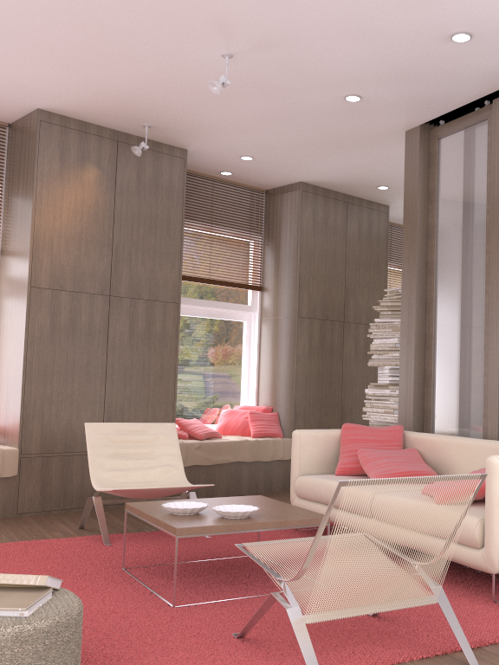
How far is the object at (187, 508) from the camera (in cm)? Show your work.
Edges: (161, 505), (208, 505)
Real size ≈ 24.6 cm
Apparent size = 208 - 161 = 47 px
Focal length ≈ 770 px
Distance from the camera = focal length · real size / apparent size = 770 · 24.6 / 47 = 403.0 cm
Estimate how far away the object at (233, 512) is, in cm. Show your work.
Edges: (212, 507), (259, 507)
Real size ≈ 24.5 cm
Apparent size = 259 - 212 = 47 px
Distance from the camera = focal length · real size / apparent size = 770 · 24.5 / 47 = 401.4 cm
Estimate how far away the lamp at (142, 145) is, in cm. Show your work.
Edges: (150, 126), (133, 153)
Real size ≈ 27.1 cm
Apparent size = √((150 - 133)² + (153 - 126)²) = 32 px
Distance from the camera = focal length · real size / apparent size = 770 · 27.1 / 32 = 652.1 cm
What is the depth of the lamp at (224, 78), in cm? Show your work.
Edges: (232, 54), (213, 92)
Real size ≈ 28.3 cm
Apparent size = √((232 - 213)² + (92 - 54)²) = 42 px
Distance from the camera = focal length · real size / apparent size = 770 · 28.3 / 42 = 518.8 cm
